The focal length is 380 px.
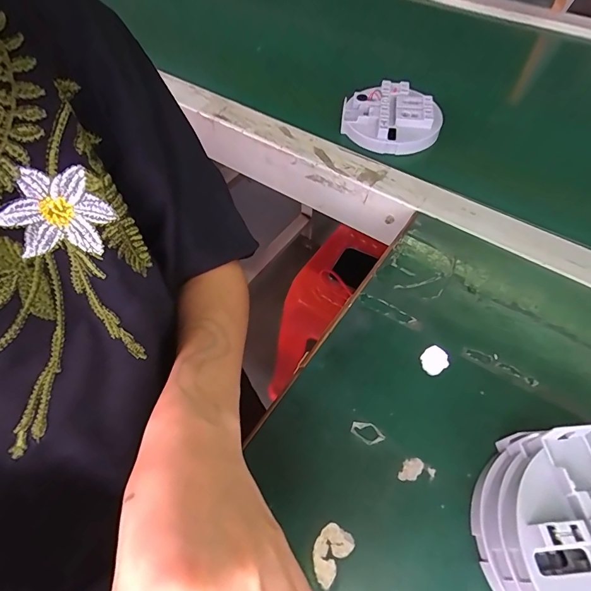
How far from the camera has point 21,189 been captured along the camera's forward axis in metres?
0.17

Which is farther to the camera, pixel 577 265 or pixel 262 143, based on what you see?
pixel 262 143

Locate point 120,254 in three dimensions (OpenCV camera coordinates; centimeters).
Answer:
(-9.2, -2.2, 20.3)

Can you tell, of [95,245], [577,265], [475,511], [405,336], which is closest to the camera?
[95,245]

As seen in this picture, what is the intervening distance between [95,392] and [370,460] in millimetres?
165

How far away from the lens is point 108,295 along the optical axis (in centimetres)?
20.5

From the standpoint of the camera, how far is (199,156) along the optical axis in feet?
0.92

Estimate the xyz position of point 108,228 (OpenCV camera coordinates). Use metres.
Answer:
(-0.093, -0.033, 0.192)

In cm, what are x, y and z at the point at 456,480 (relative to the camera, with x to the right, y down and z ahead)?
(9.6, 11.1, 23.0)

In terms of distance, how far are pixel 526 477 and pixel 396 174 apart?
0.893 ft

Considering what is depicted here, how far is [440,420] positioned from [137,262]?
0.21 m

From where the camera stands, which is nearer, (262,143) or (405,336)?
(405,336)

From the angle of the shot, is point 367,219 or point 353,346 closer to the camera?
point 353,346

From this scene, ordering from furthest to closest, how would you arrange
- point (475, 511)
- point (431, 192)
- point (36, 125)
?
point (431, 192) > point (475, 511) > point (36, 125)

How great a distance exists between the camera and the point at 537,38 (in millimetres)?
523

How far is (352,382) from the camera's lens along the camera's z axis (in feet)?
0.85

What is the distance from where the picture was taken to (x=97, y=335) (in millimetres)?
207

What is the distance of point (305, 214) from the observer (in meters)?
1.17

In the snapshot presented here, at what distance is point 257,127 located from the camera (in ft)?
1.35

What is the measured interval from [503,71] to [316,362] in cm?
65.8

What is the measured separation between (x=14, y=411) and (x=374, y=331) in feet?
0.71

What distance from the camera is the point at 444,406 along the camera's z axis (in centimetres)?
25.4

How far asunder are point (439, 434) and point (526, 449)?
0.05 m
